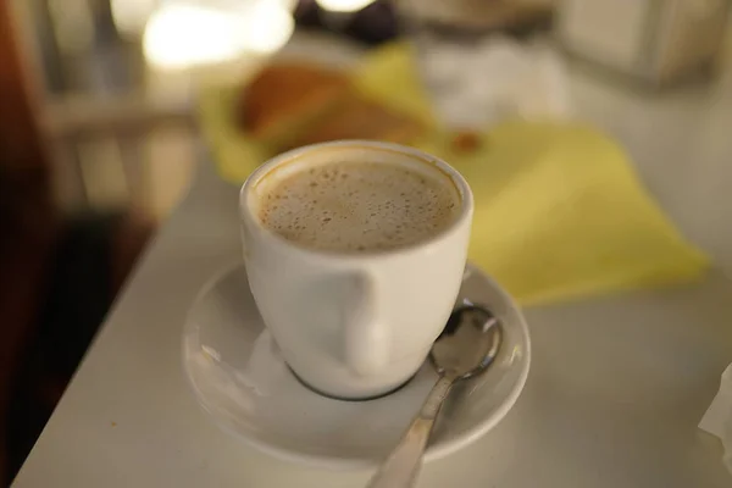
1. In this picture, how far from the camera is the saucer rim at (x=361, y=462)? (Unit: centimetres) Round it. Answer in JSON.
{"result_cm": 32}
2. I want the one farther from the camera, the white cup or the yellow napkin. Answer in JSON.
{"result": "yellow napkin"}
3. What's the camera depth reading for the white saucer? (Unit: centimetres) Round it. Answer in JSON.
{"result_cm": 34}
4. How far away from the viewer does the cup rim at (x=371, y=147) sit? (Unit: centimetres) Round it. Answer in JSON.
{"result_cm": 39}
5. How much distance separates the camera from point (x=680, y=214)? (Unit: centimetres) Round it. Answer in JSON.
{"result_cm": 48}
6. Is point (x=221, y=300) less than 20 centimetres out from the lens? Answer in JSON.
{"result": false}
7. What's the range from the camera to point (x=499, y=362)? (Unit: centimetres) Round it. Answer in JSON.
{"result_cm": 36}
